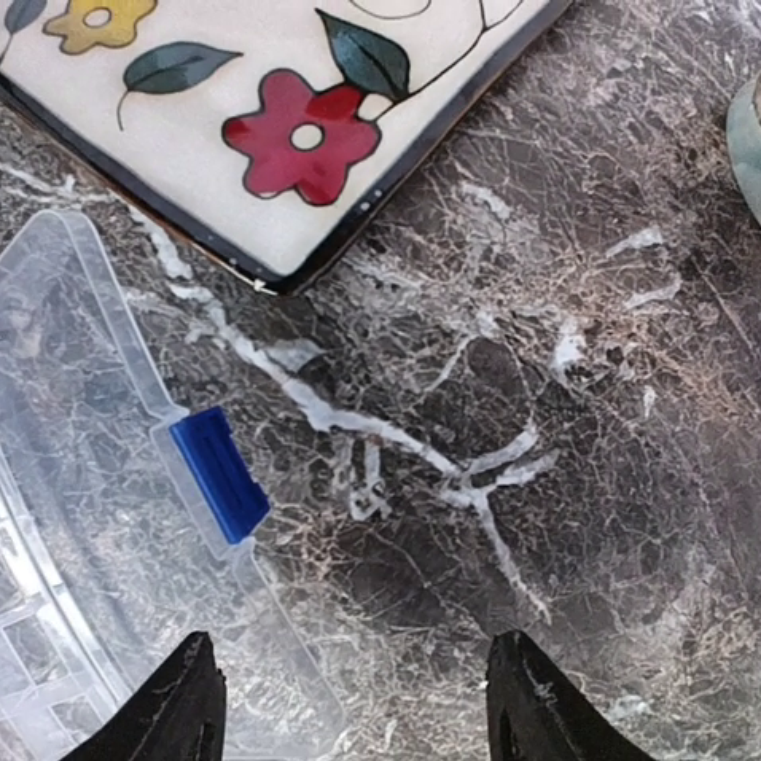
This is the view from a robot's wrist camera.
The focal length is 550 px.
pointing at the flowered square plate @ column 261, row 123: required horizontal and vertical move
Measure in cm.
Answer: Left by 2.5 cm and up by 9.2 cm.
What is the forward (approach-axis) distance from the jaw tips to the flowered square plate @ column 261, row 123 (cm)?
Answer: 8.3 cm.
